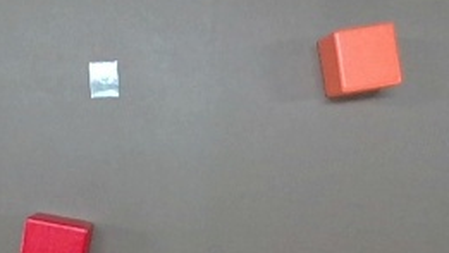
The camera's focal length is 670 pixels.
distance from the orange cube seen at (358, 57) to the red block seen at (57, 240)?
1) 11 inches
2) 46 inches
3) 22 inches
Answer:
1)
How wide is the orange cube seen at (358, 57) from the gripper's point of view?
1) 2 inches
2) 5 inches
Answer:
1)
